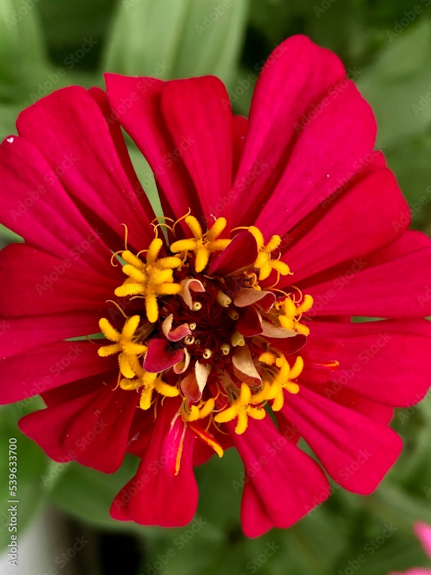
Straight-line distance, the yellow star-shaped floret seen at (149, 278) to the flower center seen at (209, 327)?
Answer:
0.012m.
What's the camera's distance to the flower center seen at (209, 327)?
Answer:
0.115m.
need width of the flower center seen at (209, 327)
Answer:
0.029m.
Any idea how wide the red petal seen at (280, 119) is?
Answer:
0.010m.
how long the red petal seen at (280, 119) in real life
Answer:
0.027m.
